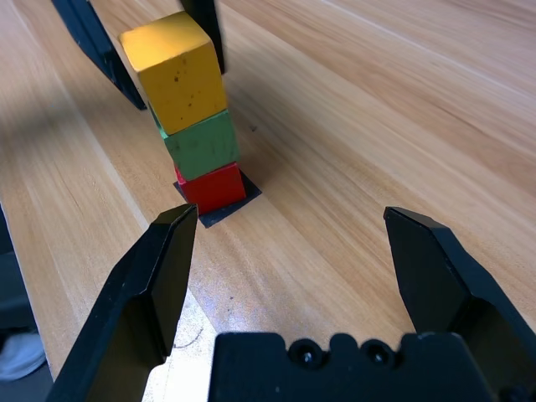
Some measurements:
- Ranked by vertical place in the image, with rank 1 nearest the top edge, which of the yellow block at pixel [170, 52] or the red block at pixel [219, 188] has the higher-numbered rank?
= the red block
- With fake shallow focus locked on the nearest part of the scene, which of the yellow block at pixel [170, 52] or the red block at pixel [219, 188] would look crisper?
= the yellow block
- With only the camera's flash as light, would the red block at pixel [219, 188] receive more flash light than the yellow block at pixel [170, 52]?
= no
